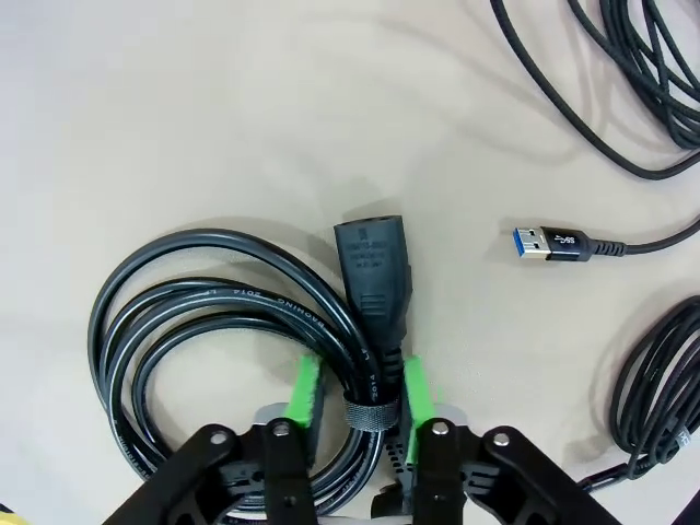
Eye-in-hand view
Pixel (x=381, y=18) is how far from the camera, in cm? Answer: Roughly 12 cm.
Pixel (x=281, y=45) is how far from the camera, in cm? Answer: Roughly 12 cm.
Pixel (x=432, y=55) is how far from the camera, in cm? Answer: Roughly 13 cm.
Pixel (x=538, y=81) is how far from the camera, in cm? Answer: Roughly 12 cm.
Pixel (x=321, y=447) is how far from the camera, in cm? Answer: Roughly 17 cm.
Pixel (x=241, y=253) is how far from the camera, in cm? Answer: Roughly 14 cm.
